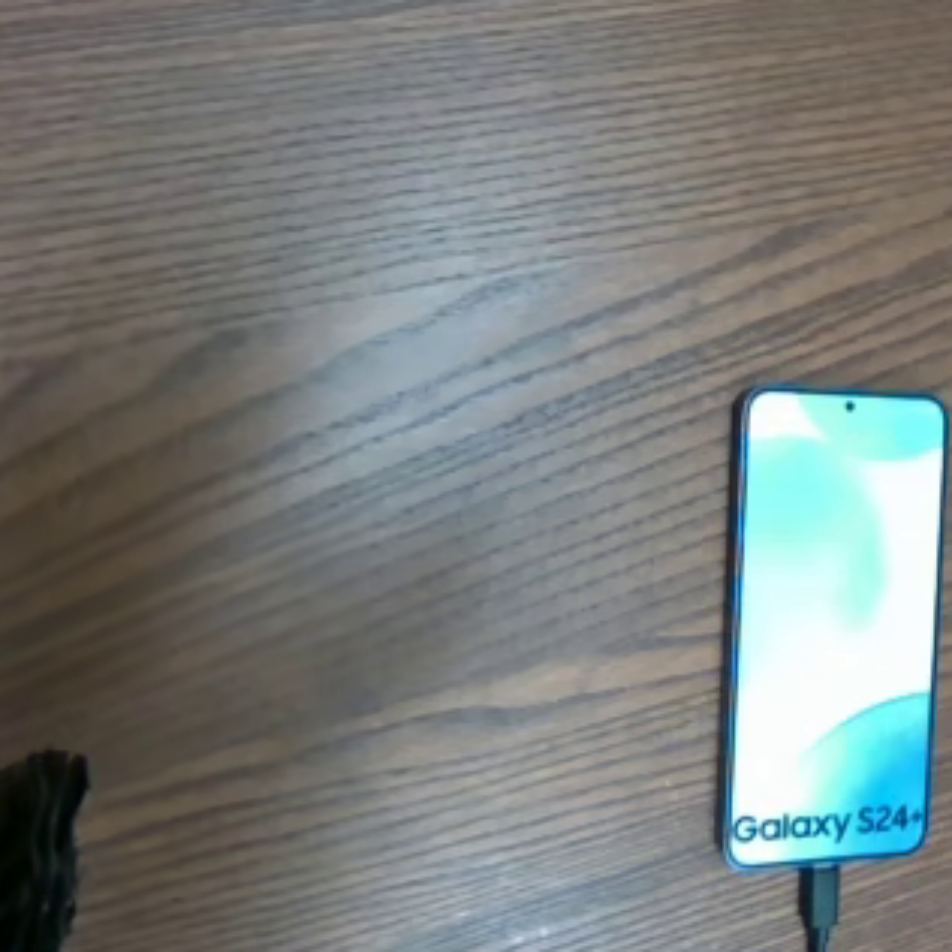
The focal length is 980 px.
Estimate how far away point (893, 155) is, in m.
0.331
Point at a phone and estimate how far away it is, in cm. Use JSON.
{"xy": [842, 453], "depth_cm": 32.1}
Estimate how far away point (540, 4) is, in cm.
29.9
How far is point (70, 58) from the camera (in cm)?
26.7
